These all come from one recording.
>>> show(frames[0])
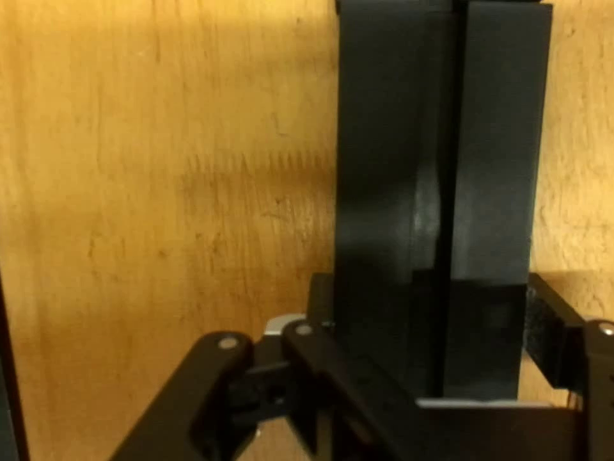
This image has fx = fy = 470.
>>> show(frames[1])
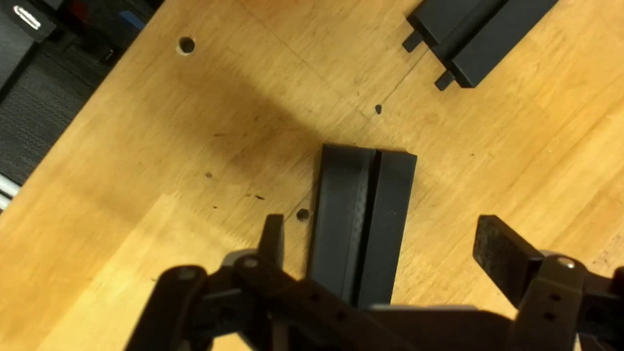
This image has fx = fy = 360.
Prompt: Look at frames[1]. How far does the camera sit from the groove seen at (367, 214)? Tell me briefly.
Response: Looks like 25.7 cm.

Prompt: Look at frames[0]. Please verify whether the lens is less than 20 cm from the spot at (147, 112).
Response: yes

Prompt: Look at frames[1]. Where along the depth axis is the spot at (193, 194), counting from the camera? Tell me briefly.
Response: Close to 24.0 cm.

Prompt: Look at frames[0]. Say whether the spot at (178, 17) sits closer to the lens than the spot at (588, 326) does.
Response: no

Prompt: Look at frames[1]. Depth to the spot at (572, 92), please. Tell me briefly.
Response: Roughly 26.9 cm.

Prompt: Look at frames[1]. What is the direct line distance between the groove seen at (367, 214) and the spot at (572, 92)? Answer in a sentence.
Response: The distance is about 18.1 cm.

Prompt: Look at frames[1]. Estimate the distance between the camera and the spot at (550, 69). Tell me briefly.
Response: Looks like 26.2 cm.

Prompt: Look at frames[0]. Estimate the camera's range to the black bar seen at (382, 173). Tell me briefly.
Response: 13.9 cm from the camera.

